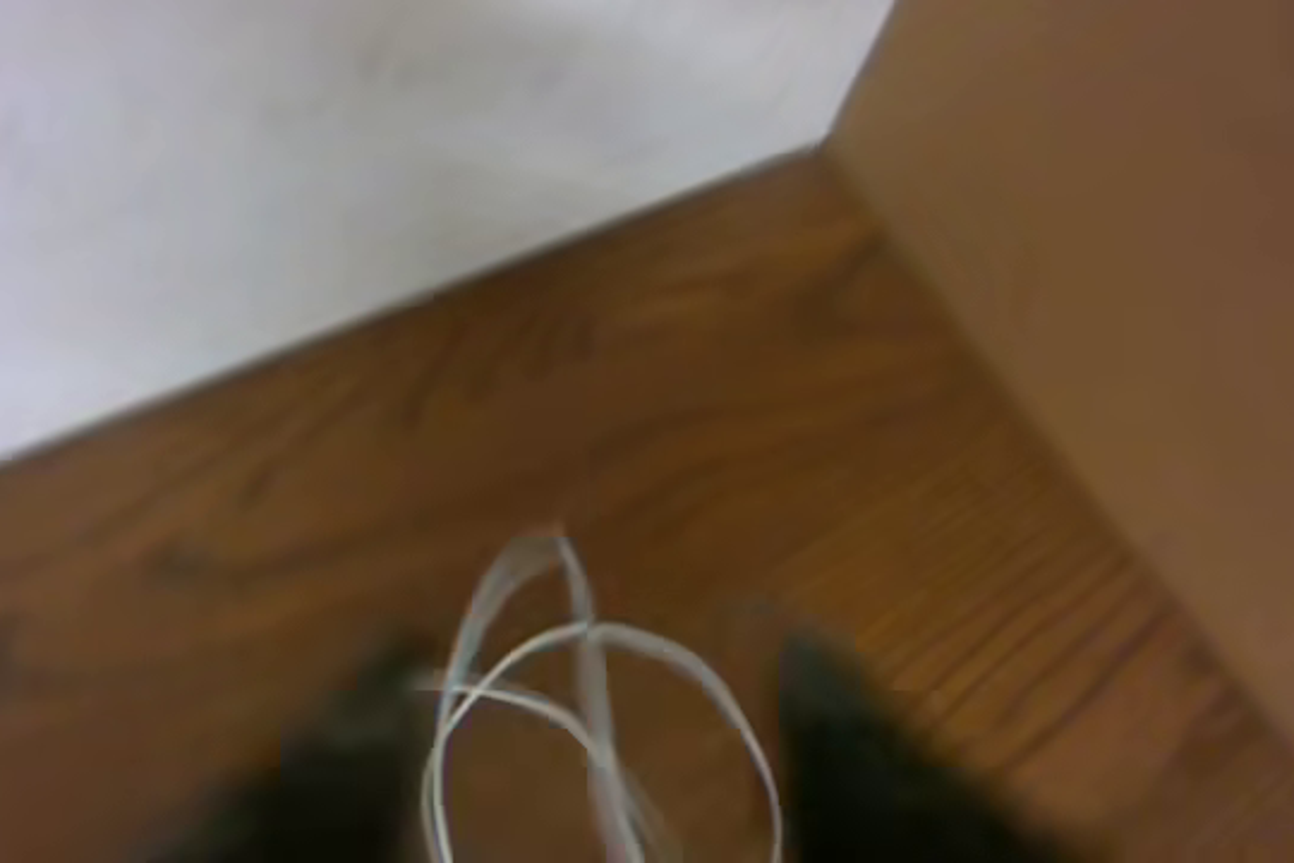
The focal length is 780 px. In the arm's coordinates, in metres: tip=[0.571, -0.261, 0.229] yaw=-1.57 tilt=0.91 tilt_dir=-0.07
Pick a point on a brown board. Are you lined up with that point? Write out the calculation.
Brown board: pixel (1117, 286)
Spot straight below the gripper: (525, 792)
Offset right in the picture ≈ 0.236 m
Offset up in the picture ≈ 0.190 m
Picture right, in the arm's axes = (cos(yaw), sin(yaw)) = (cos(-1.57), sin(-1.57)) = (0.001, -1.000)
Picture up, in the arm's axes = (-sin(yaw), cos(yaw)) = (1.000, 0.001)
Move = offset right · picture right + offset up · picture up = 0.236 · (0.001, -1.000) + 0.190 · (1.000, 0.001) = (0.190, -0.236) m
New position = tip + move = (0.571, -0.261) + (0.190, -0.236) = (0.761, -0.497) m
Length of the move = √(0.190² + (-0.236)²) = 0.303 m
Lined up (within 0.02 m)? 0.303 ≥ 0.02, so no
